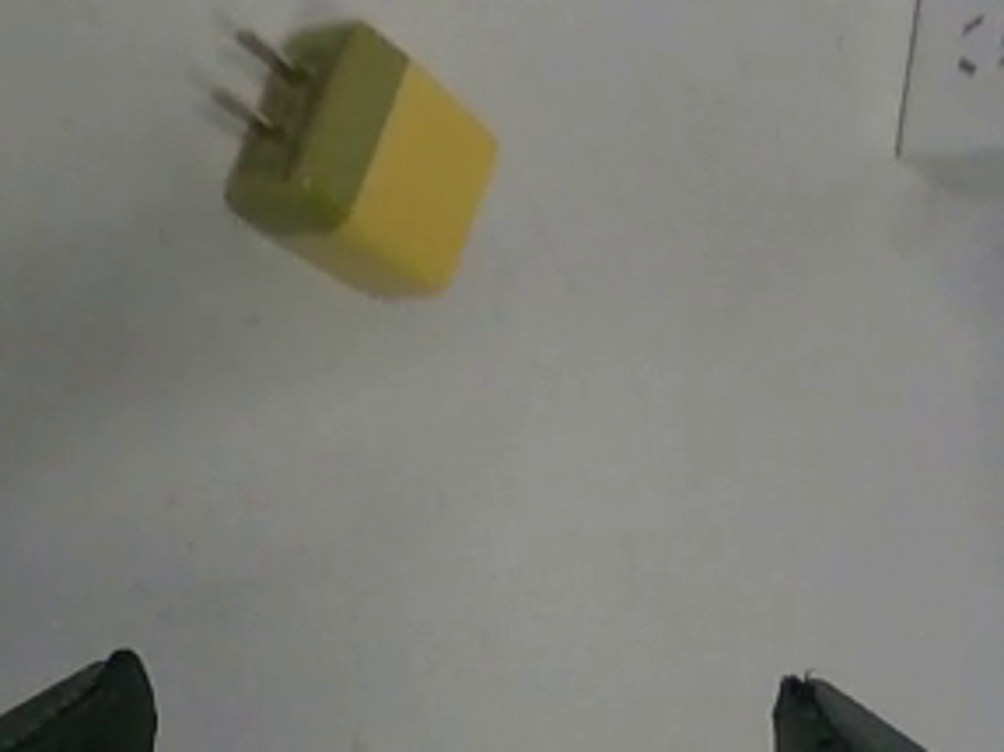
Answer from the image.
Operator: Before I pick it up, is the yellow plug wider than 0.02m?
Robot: Yes.
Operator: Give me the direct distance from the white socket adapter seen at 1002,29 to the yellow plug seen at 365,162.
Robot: Approx. 0.256m.
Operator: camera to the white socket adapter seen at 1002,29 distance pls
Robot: Approx. 0.430m.
